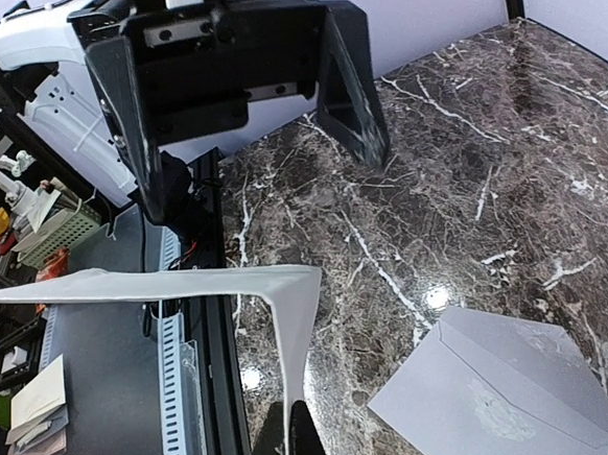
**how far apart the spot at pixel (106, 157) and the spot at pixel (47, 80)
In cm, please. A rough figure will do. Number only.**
13

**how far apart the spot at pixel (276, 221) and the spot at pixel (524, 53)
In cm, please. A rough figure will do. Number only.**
52

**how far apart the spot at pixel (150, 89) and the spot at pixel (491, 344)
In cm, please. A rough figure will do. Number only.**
34

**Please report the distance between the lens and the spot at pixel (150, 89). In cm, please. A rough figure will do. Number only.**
16

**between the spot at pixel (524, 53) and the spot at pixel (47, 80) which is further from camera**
spot at pixel (524, 53)

